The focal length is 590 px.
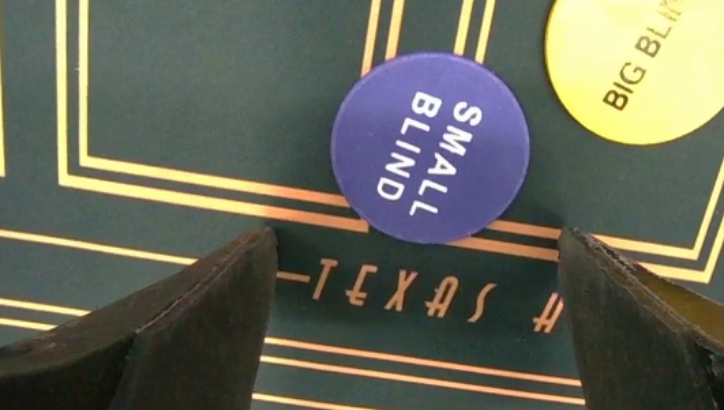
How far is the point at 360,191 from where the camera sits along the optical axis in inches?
5.76

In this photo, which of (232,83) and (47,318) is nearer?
(232,83)

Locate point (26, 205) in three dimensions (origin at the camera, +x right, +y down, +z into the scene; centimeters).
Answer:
(-8.5, 0.0, 15.9)

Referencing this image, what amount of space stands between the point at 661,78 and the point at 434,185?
0.194 ft

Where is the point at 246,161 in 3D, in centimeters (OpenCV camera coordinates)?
(-2.8, -1.1, 15.0)

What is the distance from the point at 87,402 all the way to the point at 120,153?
9.3 cm

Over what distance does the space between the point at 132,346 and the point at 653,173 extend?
0.12 m

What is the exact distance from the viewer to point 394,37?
13.5 centimetres

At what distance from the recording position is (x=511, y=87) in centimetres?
13.7

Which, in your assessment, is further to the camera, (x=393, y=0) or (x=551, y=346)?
(x=551, y=346)

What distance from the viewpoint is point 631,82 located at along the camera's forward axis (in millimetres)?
131

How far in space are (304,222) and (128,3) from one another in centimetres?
6.6

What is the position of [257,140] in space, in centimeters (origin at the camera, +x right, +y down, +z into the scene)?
(-2.5, -1.6, 14.8)

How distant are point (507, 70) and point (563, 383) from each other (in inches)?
3.57

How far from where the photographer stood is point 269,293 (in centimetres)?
14.6

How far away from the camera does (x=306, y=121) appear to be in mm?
145

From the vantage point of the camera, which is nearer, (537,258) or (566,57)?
(566,57)

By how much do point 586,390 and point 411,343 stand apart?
5.4 centimetres

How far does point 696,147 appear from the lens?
13.8 centimetres

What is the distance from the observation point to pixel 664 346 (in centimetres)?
8.3

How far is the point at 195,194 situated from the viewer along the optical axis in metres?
0.15
